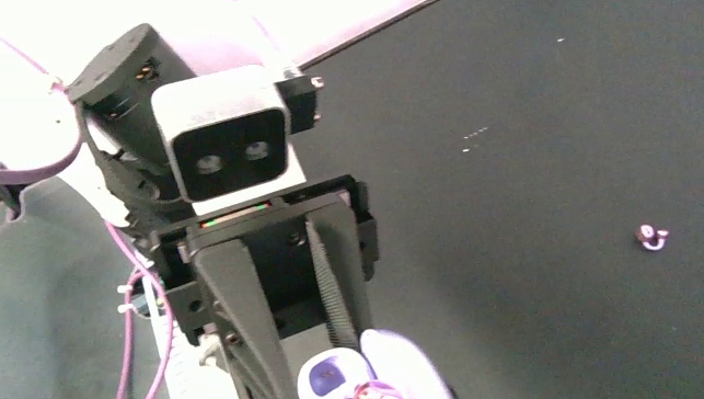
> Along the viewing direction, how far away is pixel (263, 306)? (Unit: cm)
about 18.2 cm
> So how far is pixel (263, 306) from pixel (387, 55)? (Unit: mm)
about 610 mm
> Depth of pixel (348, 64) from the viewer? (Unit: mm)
about 734 mm
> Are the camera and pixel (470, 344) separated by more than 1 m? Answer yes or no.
no
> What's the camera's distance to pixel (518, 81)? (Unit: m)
about 0.645 m
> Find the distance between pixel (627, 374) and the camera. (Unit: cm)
about 43.2 cm
